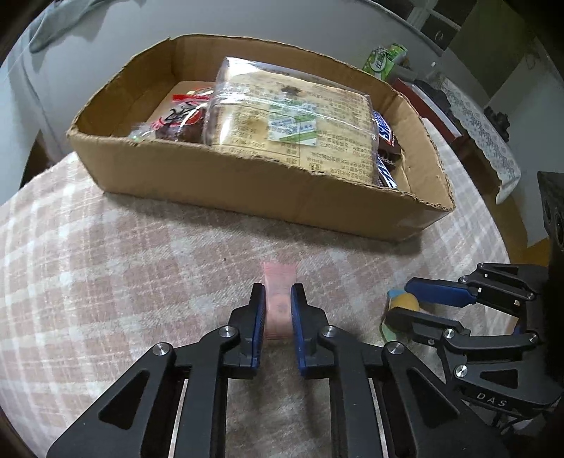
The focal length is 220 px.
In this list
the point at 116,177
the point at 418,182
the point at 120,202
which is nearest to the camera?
the point at 116,177

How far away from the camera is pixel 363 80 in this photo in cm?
17.4

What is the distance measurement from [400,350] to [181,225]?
0.14 m

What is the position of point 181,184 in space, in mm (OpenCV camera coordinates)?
(-50, -25, 102)

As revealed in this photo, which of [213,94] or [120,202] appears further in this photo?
[120,202]

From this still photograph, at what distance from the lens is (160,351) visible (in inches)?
2.45

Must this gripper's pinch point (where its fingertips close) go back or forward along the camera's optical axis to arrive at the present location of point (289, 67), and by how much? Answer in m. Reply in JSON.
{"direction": "forward", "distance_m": 0.042}

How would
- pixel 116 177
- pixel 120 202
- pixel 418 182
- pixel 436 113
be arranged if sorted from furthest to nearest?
pixel 436 113, pixel 418 182, pixel 120 202, pixel 116 177

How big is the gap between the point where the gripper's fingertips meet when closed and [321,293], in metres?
0.03

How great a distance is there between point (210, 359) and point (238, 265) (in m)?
0.07

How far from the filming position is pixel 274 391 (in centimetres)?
10.3

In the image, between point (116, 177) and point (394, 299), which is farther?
point (394, 299)

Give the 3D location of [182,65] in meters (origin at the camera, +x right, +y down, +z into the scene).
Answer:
(-0.102, -0.179, 0.162)

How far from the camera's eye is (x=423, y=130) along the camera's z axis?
5.80 inches

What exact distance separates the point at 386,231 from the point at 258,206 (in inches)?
3.37

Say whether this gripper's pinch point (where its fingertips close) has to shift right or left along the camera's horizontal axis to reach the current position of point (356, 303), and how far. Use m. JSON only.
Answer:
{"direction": "right", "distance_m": 0.054}

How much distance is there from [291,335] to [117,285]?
10.9 cm

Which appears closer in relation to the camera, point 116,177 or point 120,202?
point 116,177

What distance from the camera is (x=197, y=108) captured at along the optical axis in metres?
0.12

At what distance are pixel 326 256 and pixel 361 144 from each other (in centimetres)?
7.7

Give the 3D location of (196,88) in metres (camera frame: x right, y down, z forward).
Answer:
(-0.085, -0.151, 0.176)

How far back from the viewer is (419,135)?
0.500 feet

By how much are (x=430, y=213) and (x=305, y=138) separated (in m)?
0.09

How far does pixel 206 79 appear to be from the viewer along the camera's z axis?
0.596ft

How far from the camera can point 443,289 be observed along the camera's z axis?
0.12 meters

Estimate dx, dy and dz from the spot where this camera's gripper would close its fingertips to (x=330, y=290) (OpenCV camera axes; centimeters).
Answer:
(3.5, 0.2, 0.6)

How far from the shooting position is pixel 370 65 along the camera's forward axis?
57.7 centimetres
